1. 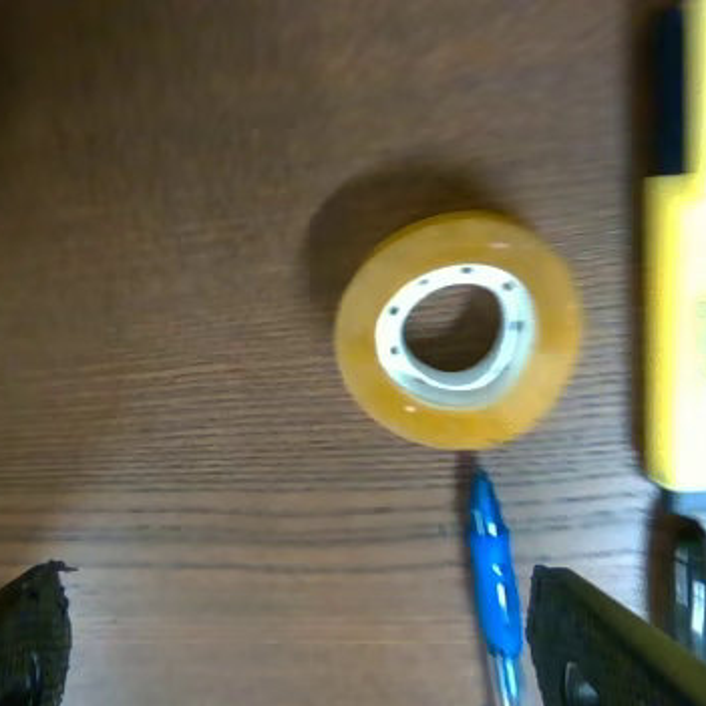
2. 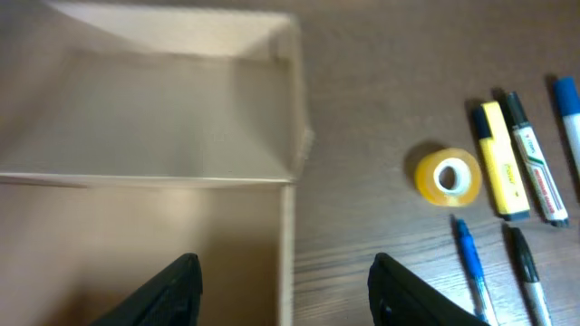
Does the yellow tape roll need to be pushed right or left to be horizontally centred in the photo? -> Left.
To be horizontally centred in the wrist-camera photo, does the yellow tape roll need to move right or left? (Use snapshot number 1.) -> Left.
